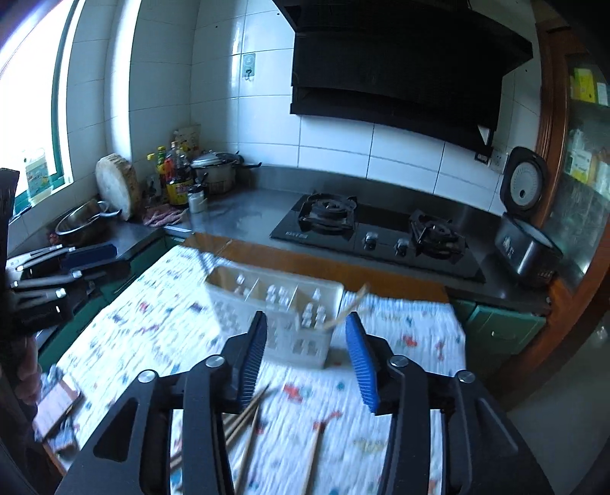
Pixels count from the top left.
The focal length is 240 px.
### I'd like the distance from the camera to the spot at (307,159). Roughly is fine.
About 1.03 m from the camera.

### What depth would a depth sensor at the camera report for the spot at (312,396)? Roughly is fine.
The camera is 0.32 m from the spot at (312,396).

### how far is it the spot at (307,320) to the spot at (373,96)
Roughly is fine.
They're about 0.90 m apart.

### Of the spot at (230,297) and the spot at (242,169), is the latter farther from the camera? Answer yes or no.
Yes.

